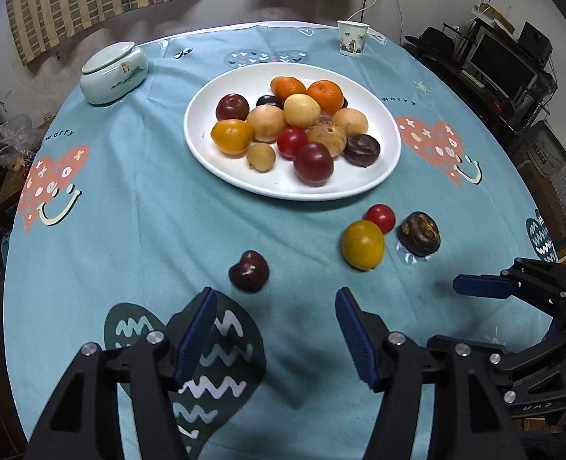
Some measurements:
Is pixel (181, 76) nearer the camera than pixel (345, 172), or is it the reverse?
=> Pixel (345, 172)
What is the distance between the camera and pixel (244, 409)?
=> 143 mm
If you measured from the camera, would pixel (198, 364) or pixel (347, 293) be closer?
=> Pixel (347, 293)
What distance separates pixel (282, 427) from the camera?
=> 138 mm
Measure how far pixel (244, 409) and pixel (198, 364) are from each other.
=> 50 mm
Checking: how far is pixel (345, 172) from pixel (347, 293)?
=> 168 mm
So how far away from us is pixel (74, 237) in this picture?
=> 183 mm
